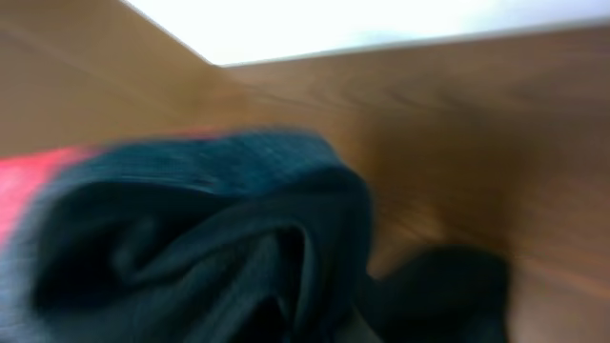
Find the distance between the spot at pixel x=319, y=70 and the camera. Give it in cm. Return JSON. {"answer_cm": 72.5}
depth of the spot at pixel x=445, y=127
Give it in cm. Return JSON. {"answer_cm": 48.5}
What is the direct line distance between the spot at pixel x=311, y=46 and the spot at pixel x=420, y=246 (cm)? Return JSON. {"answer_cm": 51.9}
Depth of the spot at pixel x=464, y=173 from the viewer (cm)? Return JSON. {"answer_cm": 44.4}
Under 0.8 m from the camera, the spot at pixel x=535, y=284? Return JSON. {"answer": true}
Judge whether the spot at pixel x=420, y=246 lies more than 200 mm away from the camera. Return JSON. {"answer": true}
